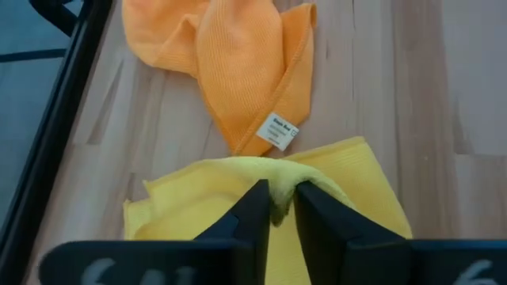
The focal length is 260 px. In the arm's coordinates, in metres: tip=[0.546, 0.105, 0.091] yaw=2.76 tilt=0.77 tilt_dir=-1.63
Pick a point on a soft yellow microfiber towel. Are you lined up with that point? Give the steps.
Soft yellow microfiber towel: pixel (198, 192)
Where the gripper would land, going straight down: (279, 189)
Gap right in the image ~ -0.082 m
Gap up in the image ~ 0.018 m
Image right, in the arm's axes = (cos(yaw), sin(yaw)) = (cos(2.76), sin(2.76)) = (-0.928, 0.372)
Image up, in the arm's axes = (-sin(yaw), cos(yaw)) = (-0.372, -0.928)
Move = gap right * image right + gap up * image up = -0.082 * (-0.928, 0.372) + 0.018 * (-0.372, -0.928) = (0.069, -0.047) m
New position = tip + move = (0.546, 0.105) + (0.069, -0.047) = (0.615, 0.058) m
Distance to move = sqrt(0.069**2 + (-0.047)**2) = 0.083 m
Lined up (within 0.02 m)? 0.083 >= 0.02, so no
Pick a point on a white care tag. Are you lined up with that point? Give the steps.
White care tag: pixel (277, 131)
Where the gripper would land, going straight down: (279, 189)
Gap right in the image ~ -0.014 m
Gap up in the image ~ 0.058 m
Image right, in the arm's axes = (cos(yaw), sin(yaw)) = (cos(2.76), sin(2.76)) = (-0.928, 0.372)
Image up, in the arm's axes = (-sin(yaw), cos(yaw)) = (-0.372, -0.928)
Move = gap right * image right + gap up * image up = -0.014 * (-0.928, 0.372) + 0.058 * (-0.372, -0.928) = (-0.009, -0.059) m
New position = tip + move = (0.546, 0.105) + (-0.009, -0.059) = (0.537, 0.046) m
Distance to move = sqrt((-0.009)**2 + (-0.059)**2) = 0.060 m
Lined up (within 0.02 m)? 0.060 >= 0.02, so no
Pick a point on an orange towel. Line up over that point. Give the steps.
Orange towel: pixel (226, 40)
Where the gripper would land, going straight down: (279, 189)
Gap right in the image ~ -0.048 m
Gap up in the image ~ 0.134 m
Image right, in the arm's axes = (cos(yaw), sin(yaw)) = (cos(2.76), sin(2.76)) = (-0.928, 0.372)
Image up, in the arm's axes = (-sin(yaw), cos(yaw)) = (-0.372, -0.928)
Move = gap right * image right + gap up * image up = -0.048 * (-0.928, 0.372) + 0.134 * (-0.372, -0.928) = (-0.005, -0.142) m
New position = tip + move = (0.546, 0.105) + (-0.005, -0.142) = (0.541, -0.037) m
Distance to move = sqrt((-0.005)**2 + (-0.142)**2) = 0.142 m
Lined up to begin with (within 0.02 m)? 0.142 >= 0.02, so no
